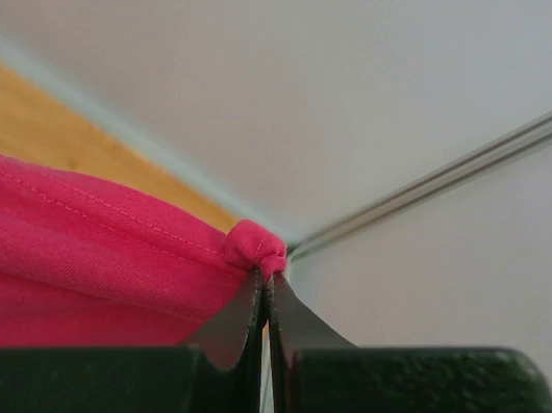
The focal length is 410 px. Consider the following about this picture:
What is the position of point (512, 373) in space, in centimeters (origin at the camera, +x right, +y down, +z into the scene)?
(1.9, 1.3, 3.1)

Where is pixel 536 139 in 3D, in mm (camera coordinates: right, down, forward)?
(353, -90, 550)

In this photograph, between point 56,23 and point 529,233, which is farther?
point 56,23

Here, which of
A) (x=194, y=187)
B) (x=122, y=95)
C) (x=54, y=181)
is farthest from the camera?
(x=194, y=187)

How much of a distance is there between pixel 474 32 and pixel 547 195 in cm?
21.9

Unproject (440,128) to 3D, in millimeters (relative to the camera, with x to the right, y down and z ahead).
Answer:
(238, -113, 592)

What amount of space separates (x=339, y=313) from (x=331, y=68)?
389 millimetres

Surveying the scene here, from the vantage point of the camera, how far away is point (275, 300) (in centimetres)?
10.5

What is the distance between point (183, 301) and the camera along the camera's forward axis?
0.484ft

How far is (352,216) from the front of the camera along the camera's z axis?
751 mm

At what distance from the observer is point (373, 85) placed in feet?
1.838

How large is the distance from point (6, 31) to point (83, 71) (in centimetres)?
10.8

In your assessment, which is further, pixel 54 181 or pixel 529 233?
pixel 529 233

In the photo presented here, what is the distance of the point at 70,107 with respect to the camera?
0.644 metres

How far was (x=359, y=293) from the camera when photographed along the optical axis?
66.2 cm

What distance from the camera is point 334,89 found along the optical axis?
573 millimetres

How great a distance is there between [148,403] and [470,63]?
0.585 meters

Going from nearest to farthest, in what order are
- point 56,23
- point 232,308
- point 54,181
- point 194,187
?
point 232,308, point 54,181, point 56,23, point 194,187

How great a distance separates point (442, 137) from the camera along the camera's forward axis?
0.601m

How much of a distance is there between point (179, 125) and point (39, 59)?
0.220 m

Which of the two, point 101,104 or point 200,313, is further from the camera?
point 101,104

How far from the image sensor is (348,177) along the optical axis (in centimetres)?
68.9
